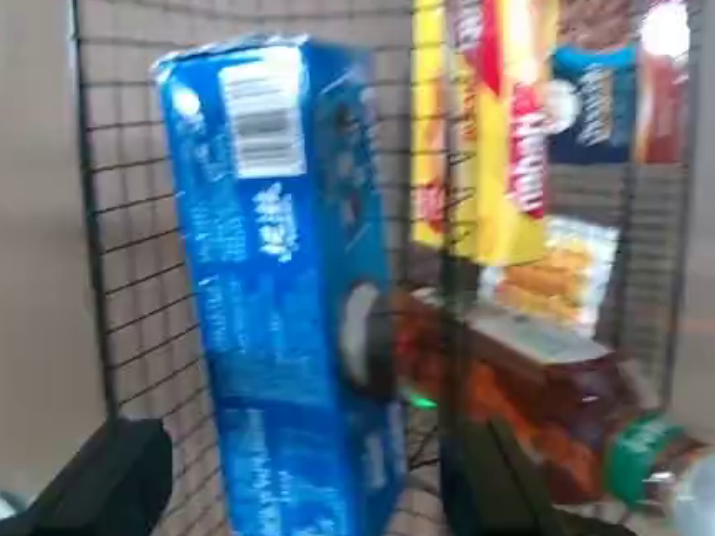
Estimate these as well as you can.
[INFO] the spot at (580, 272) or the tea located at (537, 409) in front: The tea located at (537, 409).
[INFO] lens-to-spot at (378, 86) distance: 60.0 cm.
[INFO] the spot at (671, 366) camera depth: 55.7 cm.
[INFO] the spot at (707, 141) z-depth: 50.4 cm.
